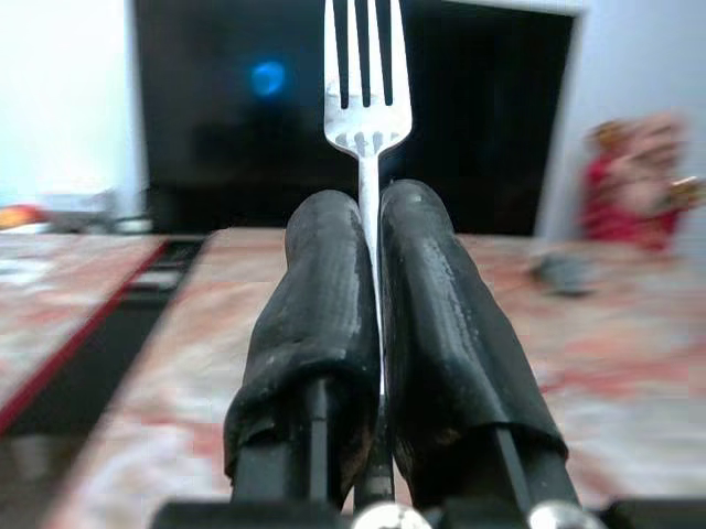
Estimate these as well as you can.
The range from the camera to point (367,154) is 112 mm.
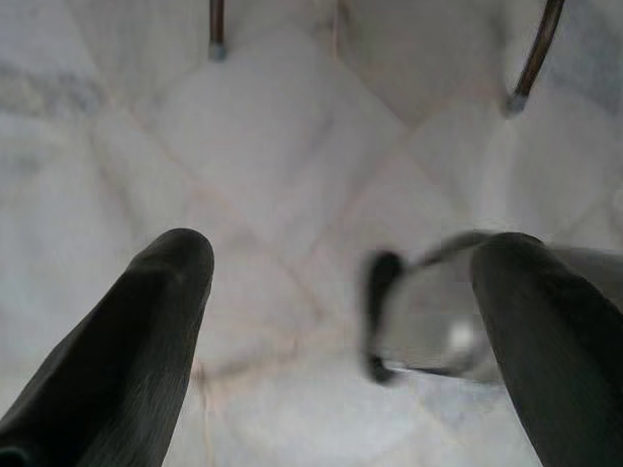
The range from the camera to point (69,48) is 635 mm.
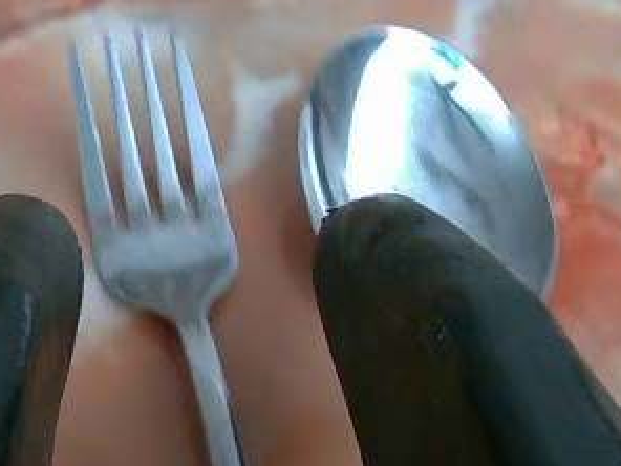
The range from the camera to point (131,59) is 169 mm.
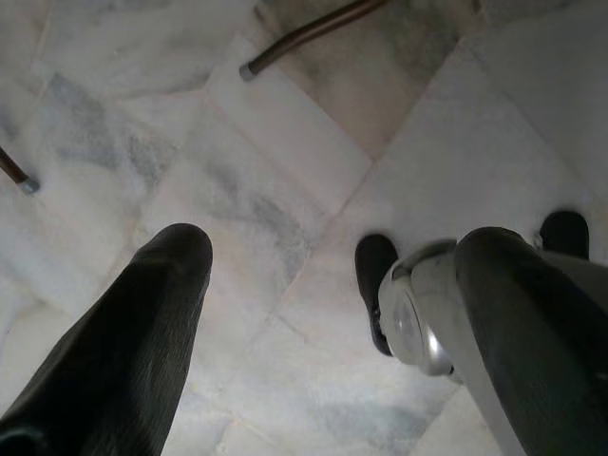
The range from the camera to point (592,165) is 581 mm.
